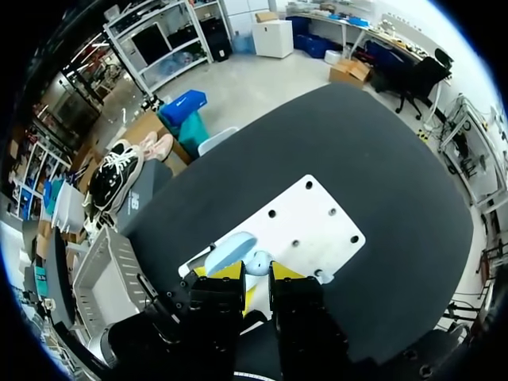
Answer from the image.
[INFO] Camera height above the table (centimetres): 27.6
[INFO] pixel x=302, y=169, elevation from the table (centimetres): 0.0
